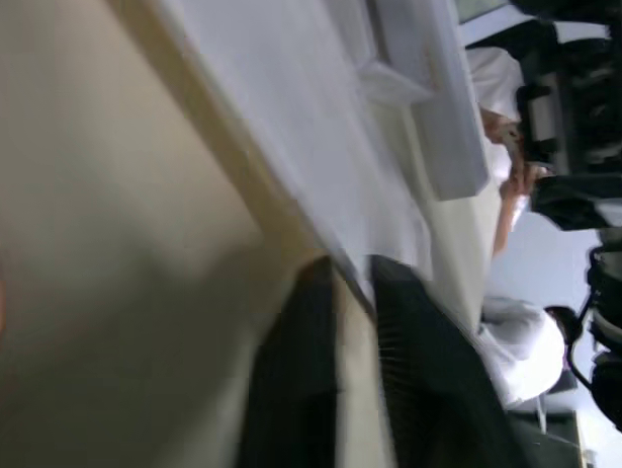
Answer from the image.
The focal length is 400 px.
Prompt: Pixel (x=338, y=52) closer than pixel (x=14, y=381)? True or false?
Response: false

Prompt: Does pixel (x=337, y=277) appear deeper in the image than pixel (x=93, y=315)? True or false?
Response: true

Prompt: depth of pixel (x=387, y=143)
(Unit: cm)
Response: 19.4

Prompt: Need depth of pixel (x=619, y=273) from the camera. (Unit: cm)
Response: 26.6

